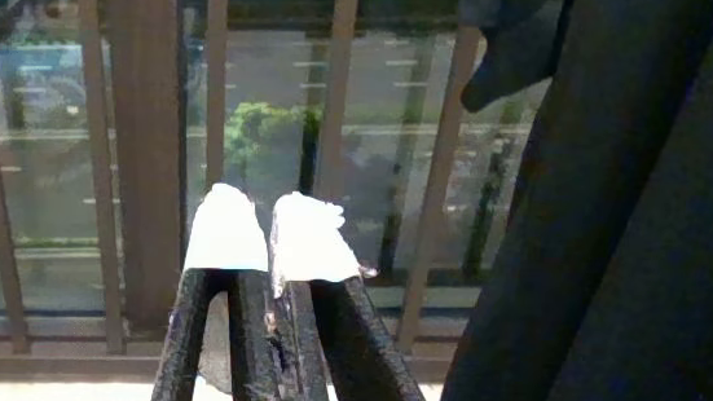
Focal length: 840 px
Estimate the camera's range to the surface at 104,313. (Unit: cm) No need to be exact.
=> 113 cm
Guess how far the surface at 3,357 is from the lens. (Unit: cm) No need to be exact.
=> 109 cm
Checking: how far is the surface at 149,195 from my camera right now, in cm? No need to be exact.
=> 99 cm
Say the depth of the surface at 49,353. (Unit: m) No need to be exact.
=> 1.10 m
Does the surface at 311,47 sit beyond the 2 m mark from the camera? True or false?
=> false
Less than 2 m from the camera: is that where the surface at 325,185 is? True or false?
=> true
